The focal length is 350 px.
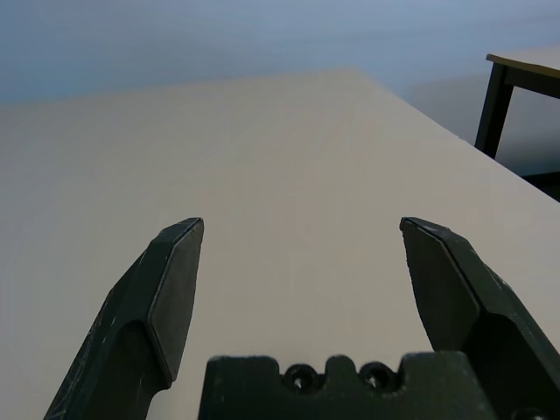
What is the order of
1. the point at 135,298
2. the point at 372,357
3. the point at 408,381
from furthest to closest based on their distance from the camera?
1. the point at 372,357
2. the point at 135,298
3. the point at 408,381

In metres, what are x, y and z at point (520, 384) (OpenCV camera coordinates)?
(0.051, 0.036, 0.070)

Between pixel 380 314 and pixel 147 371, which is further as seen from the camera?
pixel 380 314

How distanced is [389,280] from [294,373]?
19.0 centimetres

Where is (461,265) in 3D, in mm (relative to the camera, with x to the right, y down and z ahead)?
(48, 14, 88)

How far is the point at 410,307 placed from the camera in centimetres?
21.4

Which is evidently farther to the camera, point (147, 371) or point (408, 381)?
point (147, 371)

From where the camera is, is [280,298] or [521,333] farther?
[280,298]

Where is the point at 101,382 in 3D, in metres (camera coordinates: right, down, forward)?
(-0.033, 0.033, 0.065)

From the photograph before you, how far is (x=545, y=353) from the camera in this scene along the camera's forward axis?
0.220ft

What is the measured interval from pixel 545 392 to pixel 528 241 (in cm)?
23.3

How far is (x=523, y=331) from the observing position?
7.0cm

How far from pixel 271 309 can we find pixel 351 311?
0.167ft

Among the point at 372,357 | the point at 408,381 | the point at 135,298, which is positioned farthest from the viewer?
the point at 372,357

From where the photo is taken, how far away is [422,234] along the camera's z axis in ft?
0.35

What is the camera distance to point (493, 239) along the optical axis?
0.26m

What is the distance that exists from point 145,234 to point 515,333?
302 millimetres

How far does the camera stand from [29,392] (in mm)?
191

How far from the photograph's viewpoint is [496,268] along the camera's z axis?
23.6 cm

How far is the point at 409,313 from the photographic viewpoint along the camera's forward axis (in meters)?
0.21

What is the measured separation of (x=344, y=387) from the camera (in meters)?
0.06

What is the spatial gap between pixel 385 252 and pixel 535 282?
95 mm
